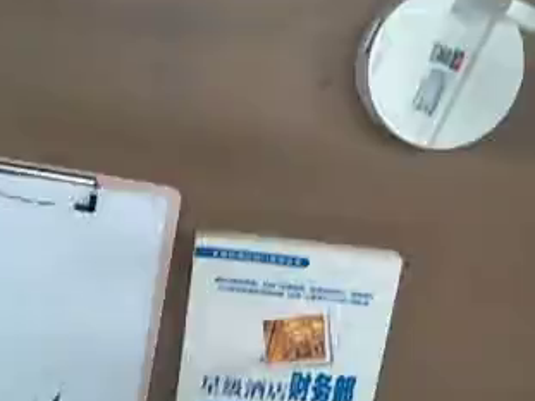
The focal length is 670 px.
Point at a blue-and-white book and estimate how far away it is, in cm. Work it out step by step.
Pixel: (286, 369)
Endpoints: (181, 358), (377, 383)
Span in the image = √((377 − 181)² + (383 − 358)²) = 198 px
True span ≈ 17.0 cm
Depth = focal length × true span ÷ span in the image = 670 × 17.0 ÷ 198 = 57.5 cm
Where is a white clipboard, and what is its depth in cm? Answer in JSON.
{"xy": [19, 329], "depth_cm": 54.5}
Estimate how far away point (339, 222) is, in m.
0.546
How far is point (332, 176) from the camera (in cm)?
53.4
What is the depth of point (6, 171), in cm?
50.6
